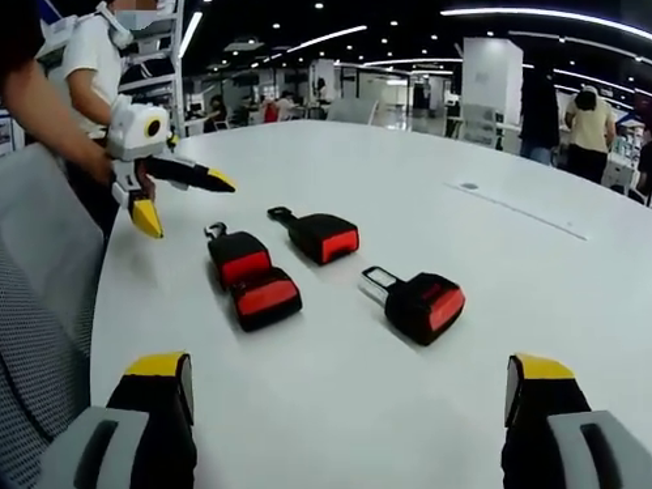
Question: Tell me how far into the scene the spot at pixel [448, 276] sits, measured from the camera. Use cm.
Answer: 26.6 centimetres.

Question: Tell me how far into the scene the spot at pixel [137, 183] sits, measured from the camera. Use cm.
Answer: 27.4 centimetres.

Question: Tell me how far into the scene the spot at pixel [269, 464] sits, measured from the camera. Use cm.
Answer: 11.4 centimetres.

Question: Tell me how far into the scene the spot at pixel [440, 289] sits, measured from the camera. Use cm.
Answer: 19.6 centimetres.

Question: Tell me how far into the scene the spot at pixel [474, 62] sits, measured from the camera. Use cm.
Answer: 372.1 centimetres.

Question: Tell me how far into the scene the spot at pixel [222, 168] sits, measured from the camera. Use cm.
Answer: 70.6 centimetres.

